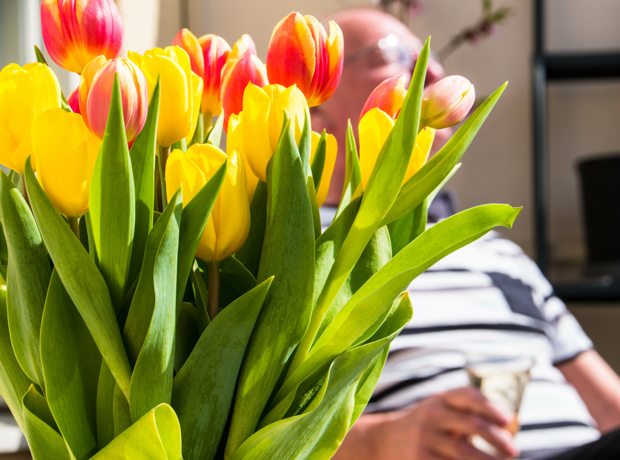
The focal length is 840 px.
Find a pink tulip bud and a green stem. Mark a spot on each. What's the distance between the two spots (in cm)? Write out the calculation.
Pink tulip bud: pixel (306, 56), depth ≈ 42.2 cm
Green stem: pixel (213, 288), depth ≈ 41.9 cm
Gap in the image plane ≈ 12.5 cm
Depth gap = 42.2 − 41.9 = 0.3 cm
Total distance = √(gap in the image plane² + depth gap²) = √(12.5² + 0.3²) = 12.5 cm
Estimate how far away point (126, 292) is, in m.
0.414
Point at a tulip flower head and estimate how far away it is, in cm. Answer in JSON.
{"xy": [226, 201], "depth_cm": 40.2}
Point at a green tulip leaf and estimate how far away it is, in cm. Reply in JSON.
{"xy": [374, 198], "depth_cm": 40.9}
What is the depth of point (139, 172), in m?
0.411
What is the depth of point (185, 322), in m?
0.434
